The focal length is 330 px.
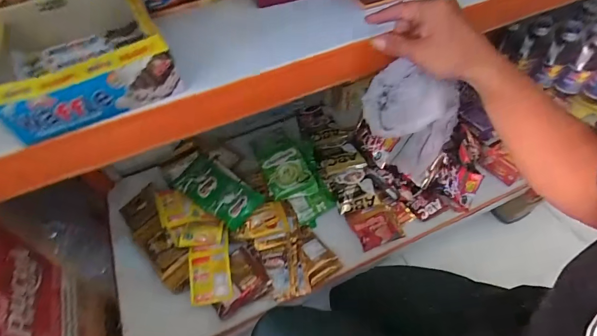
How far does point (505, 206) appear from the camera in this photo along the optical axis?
0.76m

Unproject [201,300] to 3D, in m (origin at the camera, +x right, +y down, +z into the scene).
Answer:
(-0.165, 0.225, 0.561)

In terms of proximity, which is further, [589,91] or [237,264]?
[589,91]

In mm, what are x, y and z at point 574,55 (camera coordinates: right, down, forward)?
(567, -231, 707)

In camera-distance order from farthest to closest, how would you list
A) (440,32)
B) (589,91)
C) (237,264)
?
(589,91) → (237,264) → (440,32)

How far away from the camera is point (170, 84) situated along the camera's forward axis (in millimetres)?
337

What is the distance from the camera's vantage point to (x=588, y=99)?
74.5 cm

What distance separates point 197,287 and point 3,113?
1.313 ft

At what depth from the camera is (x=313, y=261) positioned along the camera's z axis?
62.0 centimetres

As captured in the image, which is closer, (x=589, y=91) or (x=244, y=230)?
(x=244, y=230)

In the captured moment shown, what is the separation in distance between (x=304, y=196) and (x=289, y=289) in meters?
0.20

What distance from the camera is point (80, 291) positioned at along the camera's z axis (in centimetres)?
55.0

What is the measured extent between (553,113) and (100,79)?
454 mm

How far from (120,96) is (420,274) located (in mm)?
551

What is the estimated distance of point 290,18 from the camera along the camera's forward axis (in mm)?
531

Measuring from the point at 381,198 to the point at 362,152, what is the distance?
115 mm

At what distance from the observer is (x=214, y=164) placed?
28.99 inches

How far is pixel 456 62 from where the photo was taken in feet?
1.17

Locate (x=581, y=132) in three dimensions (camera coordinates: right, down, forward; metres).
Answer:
(0.293, -0.037, 0.356)

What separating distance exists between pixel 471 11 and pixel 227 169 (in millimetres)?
536

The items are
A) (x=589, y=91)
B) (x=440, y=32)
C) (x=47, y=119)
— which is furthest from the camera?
(x=589, y=91)

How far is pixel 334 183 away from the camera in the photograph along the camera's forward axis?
70.1cm
